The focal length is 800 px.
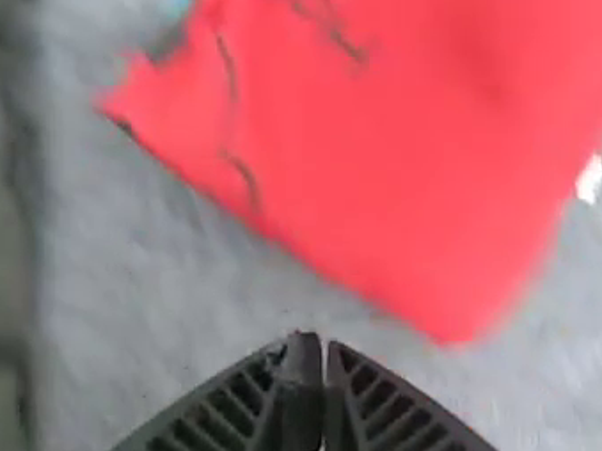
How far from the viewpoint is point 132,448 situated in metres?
0.101

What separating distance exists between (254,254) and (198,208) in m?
0.026

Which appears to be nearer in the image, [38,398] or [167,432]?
[167,432]

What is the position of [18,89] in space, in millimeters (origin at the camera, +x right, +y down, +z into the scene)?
(-92, -45, 271)

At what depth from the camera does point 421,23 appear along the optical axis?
26.1cm

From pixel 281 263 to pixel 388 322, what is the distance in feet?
0.149

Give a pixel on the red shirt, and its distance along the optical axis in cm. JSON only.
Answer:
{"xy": [412, 68], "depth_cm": 26.2}

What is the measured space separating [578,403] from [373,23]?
166 mm

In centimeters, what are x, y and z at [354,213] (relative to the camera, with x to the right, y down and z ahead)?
(1.7, -0.4, 26.0)

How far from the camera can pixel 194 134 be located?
25.1 centimetres

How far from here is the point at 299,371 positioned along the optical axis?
0.123 meters

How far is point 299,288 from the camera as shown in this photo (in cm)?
28.8

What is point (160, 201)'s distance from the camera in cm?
28.0

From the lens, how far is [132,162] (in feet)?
0.912

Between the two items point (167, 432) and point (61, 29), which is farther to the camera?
point (61, 29)

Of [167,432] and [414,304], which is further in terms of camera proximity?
[414,304]

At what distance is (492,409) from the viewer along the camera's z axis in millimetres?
302

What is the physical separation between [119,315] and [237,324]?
0.040m
